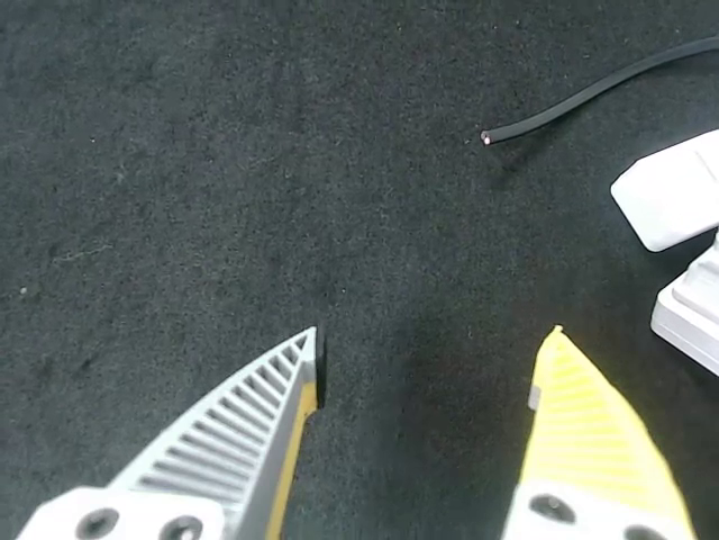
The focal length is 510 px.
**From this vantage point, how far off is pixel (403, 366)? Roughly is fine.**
16 centimeters

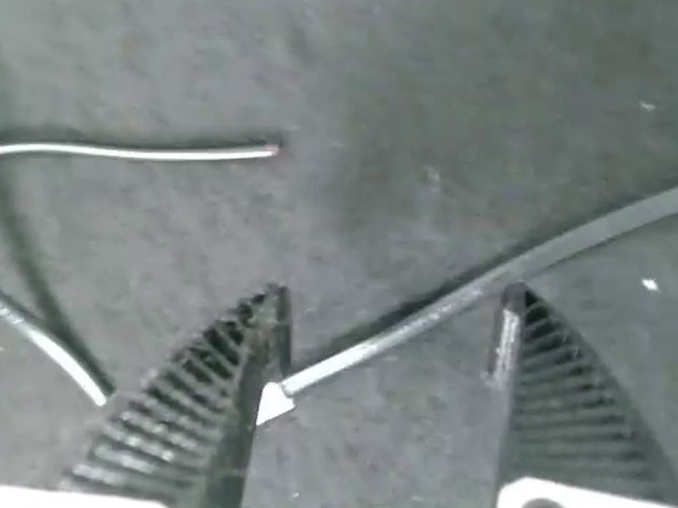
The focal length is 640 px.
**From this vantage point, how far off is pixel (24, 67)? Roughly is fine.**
14 centimeters

